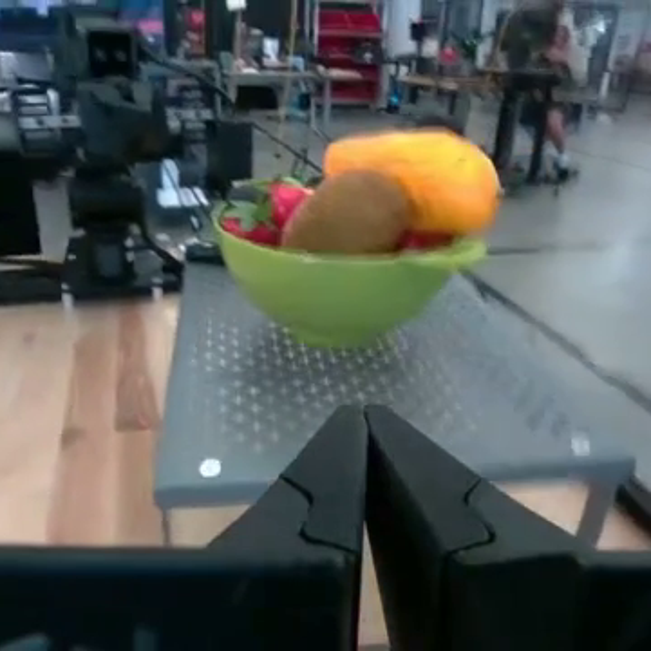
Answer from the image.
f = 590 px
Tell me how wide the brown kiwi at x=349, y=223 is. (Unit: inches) 2.5 in.
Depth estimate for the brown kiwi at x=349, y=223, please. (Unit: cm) 30.0 cm.
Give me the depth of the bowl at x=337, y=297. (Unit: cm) 30.8 cm.
